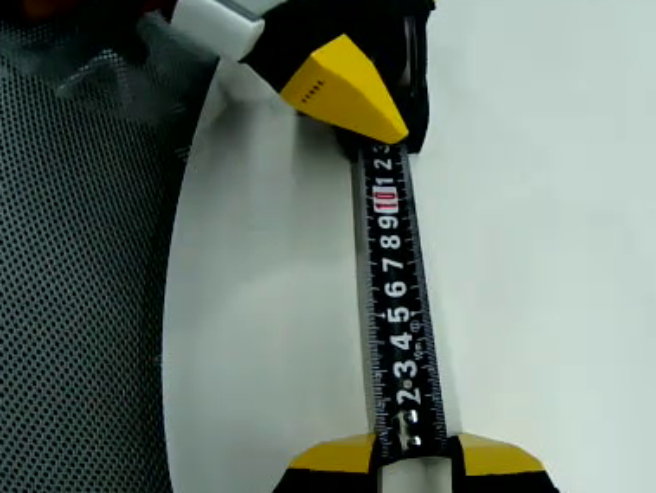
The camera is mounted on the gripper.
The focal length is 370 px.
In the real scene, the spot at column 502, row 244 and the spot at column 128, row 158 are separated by 21.6 centimetres, point to point.
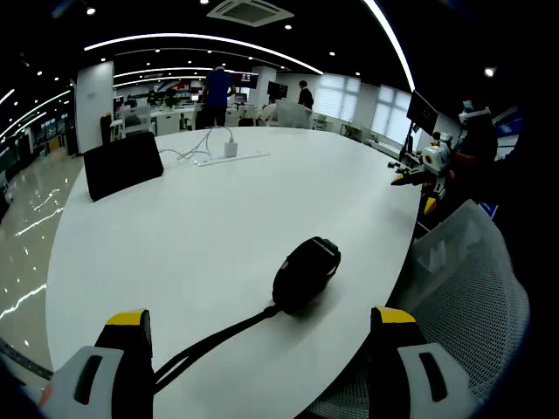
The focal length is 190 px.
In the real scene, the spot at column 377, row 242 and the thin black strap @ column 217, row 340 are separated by 35.3 centimetres, point to point.
